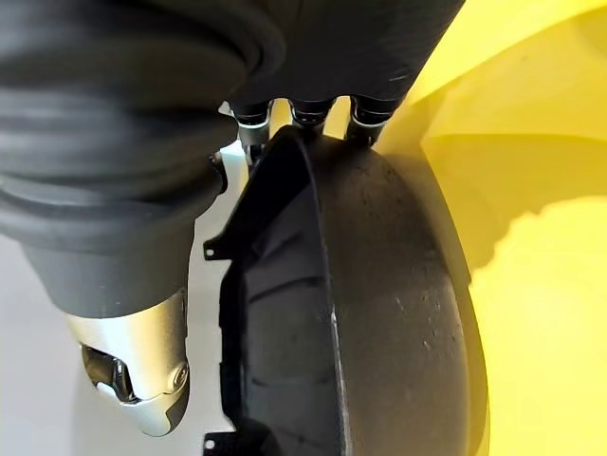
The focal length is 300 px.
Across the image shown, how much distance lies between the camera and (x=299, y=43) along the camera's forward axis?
6.2cm

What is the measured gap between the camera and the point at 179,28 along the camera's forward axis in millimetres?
42

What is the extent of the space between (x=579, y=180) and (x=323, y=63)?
3.32 inches

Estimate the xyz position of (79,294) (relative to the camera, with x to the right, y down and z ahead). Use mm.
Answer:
(-44, 11, 63)

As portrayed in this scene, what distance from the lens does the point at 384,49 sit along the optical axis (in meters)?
0.07

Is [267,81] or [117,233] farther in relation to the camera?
[267,81]

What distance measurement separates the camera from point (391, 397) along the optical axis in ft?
0.22

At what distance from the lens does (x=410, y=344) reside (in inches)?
3.07

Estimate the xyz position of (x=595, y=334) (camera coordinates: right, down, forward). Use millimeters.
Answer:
(90, 27, 87)

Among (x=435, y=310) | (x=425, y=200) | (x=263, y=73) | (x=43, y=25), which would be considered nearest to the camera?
(x=43, y=25)

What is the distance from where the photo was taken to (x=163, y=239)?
6.1cm

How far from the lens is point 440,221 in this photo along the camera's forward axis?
0.13 metres

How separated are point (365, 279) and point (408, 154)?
95mm

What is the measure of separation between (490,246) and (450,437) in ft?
0.23

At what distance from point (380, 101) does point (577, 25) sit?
5.9 cm

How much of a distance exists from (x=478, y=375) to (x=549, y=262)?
1.95 inches

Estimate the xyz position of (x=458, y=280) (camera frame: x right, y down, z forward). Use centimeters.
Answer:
(7.0, 1.6, 12.5)

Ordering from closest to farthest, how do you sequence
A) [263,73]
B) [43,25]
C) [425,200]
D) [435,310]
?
[43,25]
[263,73]
[435,310]
[425,200]

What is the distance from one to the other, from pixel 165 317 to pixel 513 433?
0.12 m

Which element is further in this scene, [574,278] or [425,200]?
[425,200]

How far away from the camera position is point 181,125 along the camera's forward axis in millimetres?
51

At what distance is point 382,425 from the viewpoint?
0.06m
